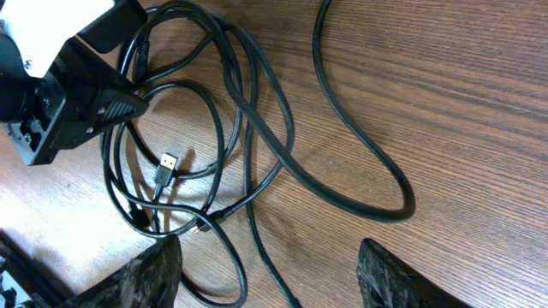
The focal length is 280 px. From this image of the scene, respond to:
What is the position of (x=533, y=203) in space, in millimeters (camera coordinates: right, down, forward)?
(144, 28, 152)

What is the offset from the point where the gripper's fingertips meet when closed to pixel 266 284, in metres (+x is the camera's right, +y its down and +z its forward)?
(-0.004, 0.073, 0.131)

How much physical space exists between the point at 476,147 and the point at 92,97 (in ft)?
0.806

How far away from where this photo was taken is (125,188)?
11.61 inches

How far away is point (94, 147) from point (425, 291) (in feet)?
1.192

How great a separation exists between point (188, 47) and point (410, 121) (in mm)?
203

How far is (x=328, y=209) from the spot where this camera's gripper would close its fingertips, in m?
0.116

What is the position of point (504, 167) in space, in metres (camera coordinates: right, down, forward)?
(0.133, 0.008, 0.157)

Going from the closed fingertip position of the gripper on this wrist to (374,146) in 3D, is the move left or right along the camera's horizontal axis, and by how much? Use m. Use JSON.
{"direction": "right", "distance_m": 0.069}

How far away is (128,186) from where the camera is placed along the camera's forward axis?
0.301m

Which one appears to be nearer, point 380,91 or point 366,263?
point 366,263

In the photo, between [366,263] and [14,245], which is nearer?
[366,263]

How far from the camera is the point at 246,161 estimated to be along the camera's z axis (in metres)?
0.230

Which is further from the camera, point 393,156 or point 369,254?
point 393,156

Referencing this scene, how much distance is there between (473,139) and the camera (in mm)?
163

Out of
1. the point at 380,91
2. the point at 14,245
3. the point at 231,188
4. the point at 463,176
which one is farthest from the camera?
the point at 14,245

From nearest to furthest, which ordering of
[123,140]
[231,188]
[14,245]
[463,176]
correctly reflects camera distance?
[463,176] → [231,188] → [123,140] → [14,245]

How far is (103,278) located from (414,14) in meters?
0.400

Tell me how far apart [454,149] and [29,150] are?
0.274m

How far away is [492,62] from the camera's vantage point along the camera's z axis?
0.522 ft

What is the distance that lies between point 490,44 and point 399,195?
4.06 inches

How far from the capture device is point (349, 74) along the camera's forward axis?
0.641 feet

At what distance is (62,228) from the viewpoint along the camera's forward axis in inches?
14.16

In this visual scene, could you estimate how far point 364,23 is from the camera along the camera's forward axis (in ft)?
0.626

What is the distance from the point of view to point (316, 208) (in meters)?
0.207

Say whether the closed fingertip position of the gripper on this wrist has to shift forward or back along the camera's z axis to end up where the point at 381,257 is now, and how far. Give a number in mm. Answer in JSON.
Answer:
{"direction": "back", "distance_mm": 18}

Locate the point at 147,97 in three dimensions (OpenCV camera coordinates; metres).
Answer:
(-0.126, -0.056, 0.281)
